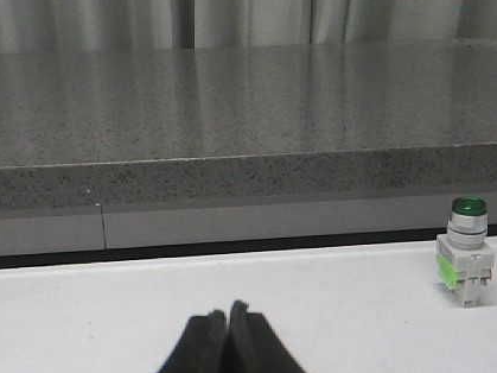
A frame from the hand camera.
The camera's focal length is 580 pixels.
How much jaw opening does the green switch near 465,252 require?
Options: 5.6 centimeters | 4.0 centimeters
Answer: 4.0 centimeters
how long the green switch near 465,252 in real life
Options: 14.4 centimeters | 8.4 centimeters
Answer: 8.4 centimeters
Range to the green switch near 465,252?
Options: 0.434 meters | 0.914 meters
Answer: 0.434 meters
